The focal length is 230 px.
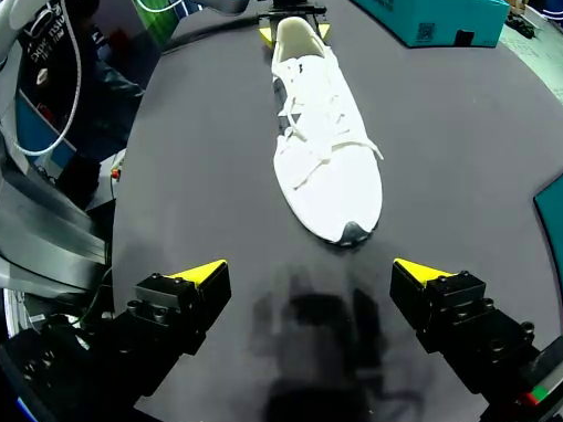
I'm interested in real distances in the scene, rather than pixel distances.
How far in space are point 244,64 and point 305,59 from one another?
0.236 m

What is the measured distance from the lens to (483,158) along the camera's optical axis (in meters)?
0.224

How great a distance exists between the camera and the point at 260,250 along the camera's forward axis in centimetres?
25.7

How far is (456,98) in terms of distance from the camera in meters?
0.266

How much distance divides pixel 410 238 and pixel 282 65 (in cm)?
24.4

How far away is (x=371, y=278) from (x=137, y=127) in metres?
0.502

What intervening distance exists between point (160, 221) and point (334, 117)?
26.5 centimetres

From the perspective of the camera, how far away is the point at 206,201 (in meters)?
0.296

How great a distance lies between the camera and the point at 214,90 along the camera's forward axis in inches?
15.26

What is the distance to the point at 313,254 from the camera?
0.794ft

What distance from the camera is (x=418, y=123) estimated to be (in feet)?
0.876

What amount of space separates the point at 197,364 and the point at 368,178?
11.01 inches

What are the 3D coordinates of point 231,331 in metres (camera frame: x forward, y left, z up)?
(0.229, 0.057, -0.134)

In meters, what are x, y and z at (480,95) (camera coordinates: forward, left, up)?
(0.256, -0.339, 0.189)

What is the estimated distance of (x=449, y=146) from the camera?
0.244 m

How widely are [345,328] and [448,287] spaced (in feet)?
0.553

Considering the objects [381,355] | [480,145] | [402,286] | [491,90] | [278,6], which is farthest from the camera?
[278,6]

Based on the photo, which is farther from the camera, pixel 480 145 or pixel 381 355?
pixel 480 145

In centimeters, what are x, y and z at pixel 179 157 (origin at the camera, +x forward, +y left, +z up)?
(33.9, 16.3, 7.9)

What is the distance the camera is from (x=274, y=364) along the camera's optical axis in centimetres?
20.8

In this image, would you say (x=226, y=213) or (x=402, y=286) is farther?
(x=226, y=213)

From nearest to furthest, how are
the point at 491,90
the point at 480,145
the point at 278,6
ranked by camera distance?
1. the point at 480,145
2. the point at 491,90
3. the point at 278,6

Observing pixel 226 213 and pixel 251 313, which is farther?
pixel 226 213
